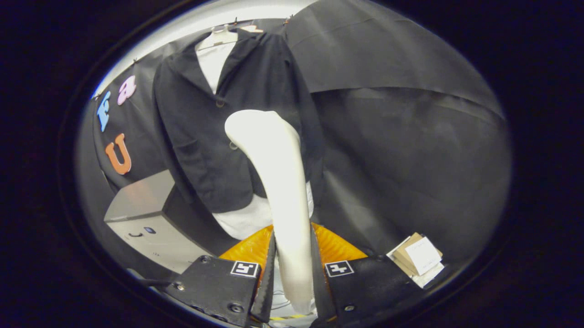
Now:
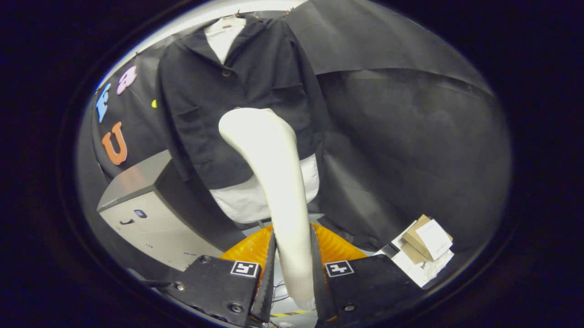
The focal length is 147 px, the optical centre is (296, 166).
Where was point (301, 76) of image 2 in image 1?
[297, 102]
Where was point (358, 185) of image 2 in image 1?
[356, 201]
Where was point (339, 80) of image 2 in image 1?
[338, 98]
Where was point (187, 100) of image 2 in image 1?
[184, 132]
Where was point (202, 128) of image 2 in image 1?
[202, 160]
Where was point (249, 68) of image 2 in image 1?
[242, 97]
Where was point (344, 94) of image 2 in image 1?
[342, 114]
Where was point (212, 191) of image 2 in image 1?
[215, 214]
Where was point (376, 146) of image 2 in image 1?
[373, 166]
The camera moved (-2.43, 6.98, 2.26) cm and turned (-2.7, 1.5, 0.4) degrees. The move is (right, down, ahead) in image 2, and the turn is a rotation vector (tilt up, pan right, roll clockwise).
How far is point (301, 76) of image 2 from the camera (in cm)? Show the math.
Same point in image 1: (297, 102)
Lens distortion: too large to triangulate
Depth by eye: about 35.1 cm
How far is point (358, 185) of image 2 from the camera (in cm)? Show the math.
Same point in image 1: (356, 201)
Lens distortion: too large to triangulate
Depth by eye: about 79.6 cm
